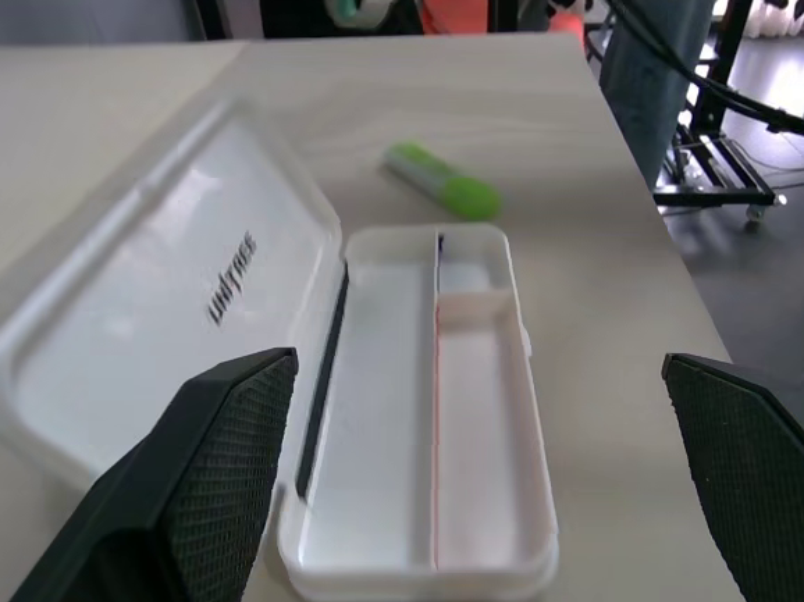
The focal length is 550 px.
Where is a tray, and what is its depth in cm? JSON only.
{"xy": [459, 419], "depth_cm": 21.8}
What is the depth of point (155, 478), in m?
0.061
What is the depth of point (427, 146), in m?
0.407
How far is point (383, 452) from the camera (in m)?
0.205
